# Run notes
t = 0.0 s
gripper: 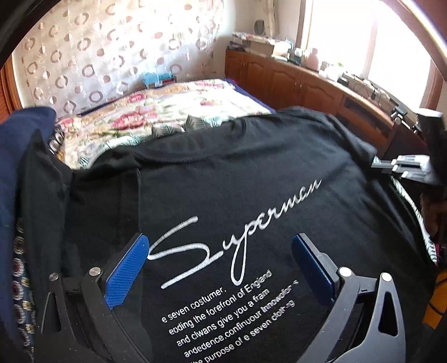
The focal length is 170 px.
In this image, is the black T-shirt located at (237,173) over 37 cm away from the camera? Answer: No.
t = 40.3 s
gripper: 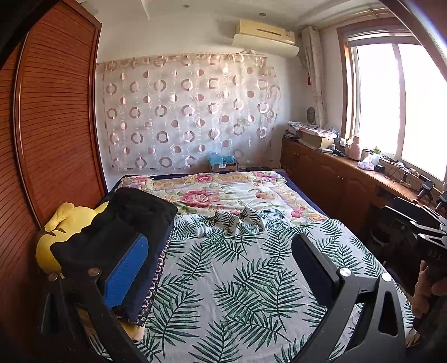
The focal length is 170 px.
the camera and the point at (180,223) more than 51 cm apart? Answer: Yes.
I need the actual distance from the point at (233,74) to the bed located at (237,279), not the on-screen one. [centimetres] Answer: About 202.4 cm.
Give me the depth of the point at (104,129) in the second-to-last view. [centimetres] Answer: About 69.5 cm.
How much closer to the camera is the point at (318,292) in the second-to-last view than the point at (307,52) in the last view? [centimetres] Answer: 139.4 cm.
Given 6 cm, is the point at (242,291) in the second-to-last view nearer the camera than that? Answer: No.
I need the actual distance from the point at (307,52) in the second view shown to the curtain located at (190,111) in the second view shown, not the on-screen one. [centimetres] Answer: About 170.4 cm.
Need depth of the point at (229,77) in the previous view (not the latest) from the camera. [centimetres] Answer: About 170.4 cm.
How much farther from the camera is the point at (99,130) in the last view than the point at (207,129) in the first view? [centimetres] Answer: 139.6 cm.
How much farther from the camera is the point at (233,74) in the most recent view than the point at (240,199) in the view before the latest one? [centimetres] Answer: 151.0 cm.
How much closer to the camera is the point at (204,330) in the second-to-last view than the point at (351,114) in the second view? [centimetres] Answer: 125.0 cm.
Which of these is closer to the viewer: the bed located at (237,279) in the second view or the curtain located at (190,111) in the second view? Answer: The bed.
